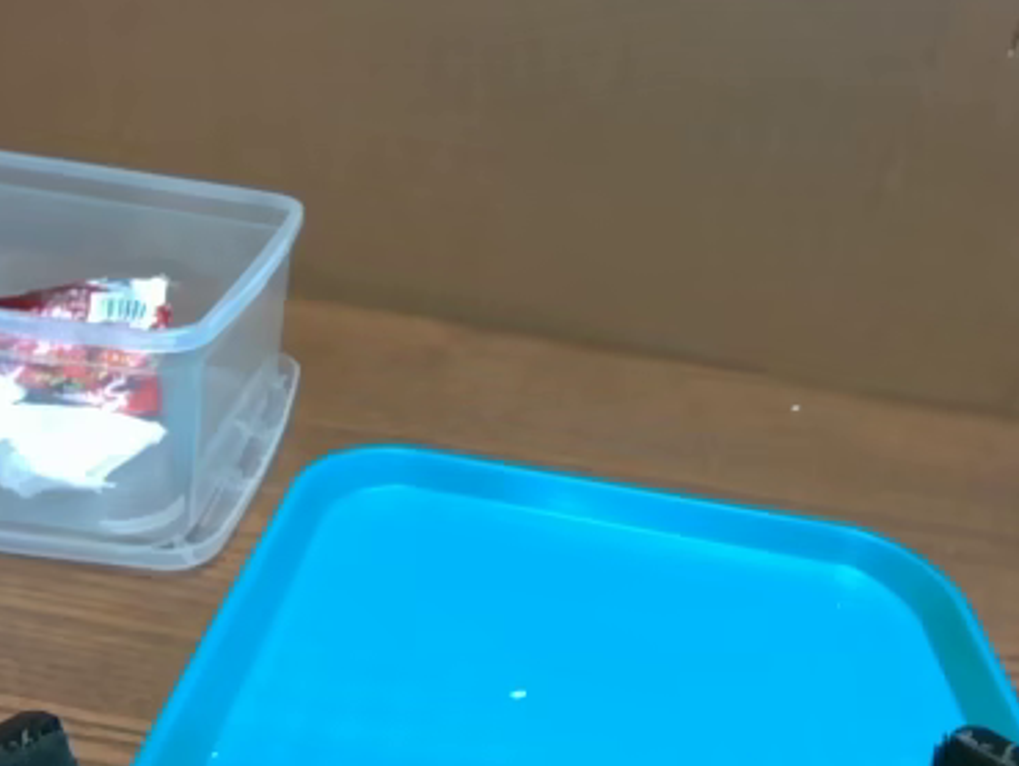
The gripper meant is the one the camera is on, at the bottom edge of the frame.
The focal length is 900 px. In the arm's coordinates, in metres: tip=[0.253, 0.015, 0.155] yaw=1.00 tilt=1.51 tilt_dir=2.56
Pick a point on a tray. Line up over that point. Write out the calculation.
Tray: pixel (568, 704)
Where the gripper would land: below the image
Offset right in the image ≈ 0.049 m
Offset up in the image ≈ 0.170 m
Image right, in the arm's axes = (cos(yaw), sin(yaw)) = (cos(1.00), sin(1.00)) = (0.540, 0.841)
Image up, in the arm's axes = (-sin(yaw), cos(yaw)) = (-0.841, 0.540)
Move = offset right × image right + offset up × image up = 0.049 × (0.540, 0.841) + 0.170 × (-0.841, 0.540) = (-0.117, 0.133) m
Goal = tip + move = (0.253, 0.015) + (-0.117, 0.133) = (0.136, 0.148) m
Length of the move = √((-0.117)² + 0.133²) = 0.177 m
Already lined up (within 0.02 m)? 0.177 ≥ 0.02, so no
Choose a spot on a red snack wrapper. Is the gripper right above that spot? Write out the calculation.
Red snack wrapper: pixel (72, 373)
Where the gripper would land: below the image
Offset right in the image ≈ -0.146 m
Offset up in the image ≈ 0.224 m
Image right, in the arm's axes = (cos(yaw), sin(yaw)) = (cos(1.00), sin(1.00)) = (0.540, 0.841)
Image up, in the arm's axes = (-sin(yaw), cos(yaw)) = (-0.841, 0.540)
Move = offset right × image right + offset up × image up = -0.146 × (0.540, 0.841) + 0.224 × (-0.841, 0.540) = (-0.267, -0.002) m
Goal = tip + move = (0.253, 0.015) + (-0.267, -0.002) = (-0.014, 0.013) m
Length of the move = √((-0.267)² + (-0.002)²) = 0.267 m
Lined up (within 0.02 m)? 0.267 ≥ 0.02, so no
